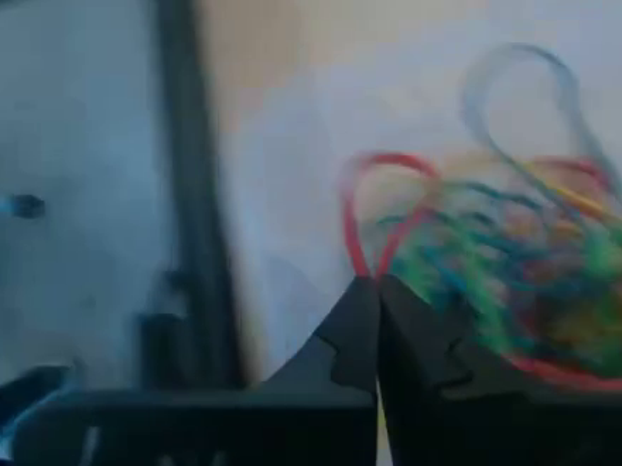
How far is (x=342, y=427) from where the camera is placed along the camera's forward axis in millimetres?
33

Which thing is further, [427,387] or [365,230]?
[365,230]

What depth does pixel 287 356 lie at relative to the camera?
0.182 m

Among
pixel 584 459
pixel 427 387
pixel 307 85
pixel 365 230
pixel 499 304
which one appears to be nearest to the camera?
pixel 584 459

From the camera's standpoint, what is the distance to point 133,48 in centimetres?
24.0

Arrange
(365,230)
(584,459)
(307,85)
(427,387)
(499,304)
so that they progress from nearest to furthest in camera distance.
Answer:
(584,459) → (427,387) → (499,304) → (365,230) → (307,85)

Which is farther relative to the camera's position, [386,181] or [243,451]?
[386,181]

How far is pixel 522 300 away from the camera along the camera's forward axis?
16.0 cm

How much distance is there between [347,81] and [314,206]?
61mm

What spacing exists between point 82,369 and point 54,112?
0.133 meters

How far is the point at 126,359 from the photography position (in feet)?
0.644

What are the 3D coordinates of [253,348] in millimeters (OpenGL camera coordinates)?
(-23, -46, -186)

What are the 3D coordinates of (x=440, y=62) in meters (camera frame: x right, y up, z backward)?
(0.058, 0.076, -0.200)

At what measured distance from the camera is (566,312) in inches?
6.07

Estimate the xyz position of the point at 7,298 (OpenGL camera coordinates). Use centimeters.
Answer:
(-14.1, -3.1, -21.8)

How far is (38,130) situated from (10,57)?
0.055 m

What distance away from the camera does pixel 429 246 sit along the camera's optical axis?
178 millimetres

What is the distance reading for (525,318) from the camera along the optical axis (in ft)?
0.516

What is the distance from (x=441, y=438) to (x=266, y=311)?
13.3 cm

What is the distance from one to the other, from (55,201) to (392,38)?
17.8 centimetres

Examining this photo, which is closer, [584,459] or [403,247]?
[584,459]

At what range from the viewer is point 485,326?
159 mm

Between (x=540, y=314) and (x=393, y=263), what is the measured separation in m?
0.055
